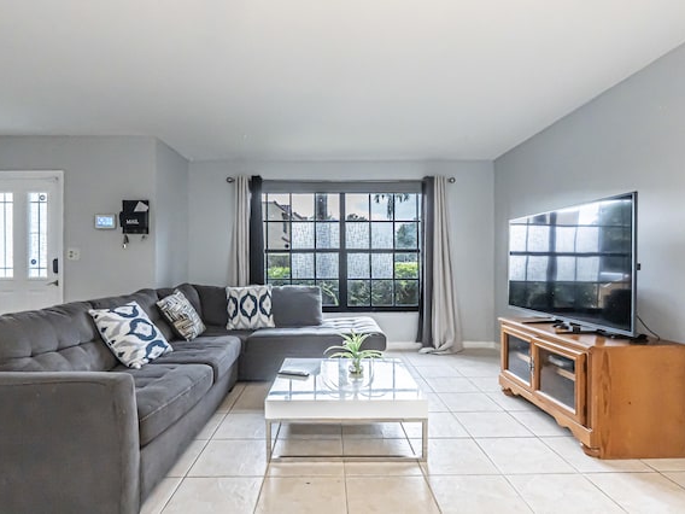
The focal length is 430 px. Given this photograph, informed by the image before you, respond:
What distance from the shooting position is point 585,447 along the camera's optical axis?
243 centimetres

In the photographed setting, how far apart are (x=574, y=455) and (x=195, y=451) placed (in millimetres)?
2141

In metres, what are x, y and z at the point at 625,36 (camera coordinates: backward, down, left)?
(-2.37, -1.22, -1.56)

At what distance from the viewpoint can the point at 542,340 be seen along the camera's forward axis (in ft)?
9.46

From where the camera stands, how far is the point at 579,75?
2856 millimetres

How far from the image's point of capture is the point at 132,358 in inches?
108

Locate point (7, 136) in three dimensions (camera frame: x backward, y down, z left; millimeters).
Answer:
(-4252, -1197, 3337)

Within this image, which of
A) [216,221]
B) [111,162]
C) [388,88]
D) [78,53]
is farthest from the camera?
[216,221]

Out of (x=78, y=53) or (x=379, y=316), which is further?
(x=379, y=316)

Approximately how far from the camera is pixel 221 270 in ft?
17.0

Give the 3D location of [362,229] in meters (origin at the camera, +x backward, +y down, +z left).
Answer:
(-5.31, -0.34, -0.25)

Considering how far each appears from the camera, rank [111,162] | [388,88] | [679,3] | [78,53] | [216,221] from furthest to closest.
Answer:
[216,221], [111,162], [388,88], [78,53], [679,3]

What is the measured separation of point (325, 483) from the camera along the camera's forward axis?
210 centimetres

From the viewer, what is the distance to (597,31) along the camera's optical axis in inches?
90.8

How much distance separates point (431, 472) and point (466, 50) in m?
2.35

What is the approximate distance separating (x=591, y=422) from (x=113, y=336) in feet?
9.55

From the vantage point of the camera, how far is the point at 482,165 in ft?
17.3

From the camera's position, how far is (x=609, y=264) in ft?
8.37

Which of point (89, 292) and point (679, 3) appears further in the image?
point (89, 292)

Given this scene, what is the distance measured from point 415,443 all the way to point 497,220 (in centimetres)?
336

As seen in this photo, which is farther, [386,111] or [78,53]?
[386,111]

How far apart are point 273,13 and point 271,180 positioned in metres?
3.06

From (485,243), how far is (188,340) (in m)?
3.58
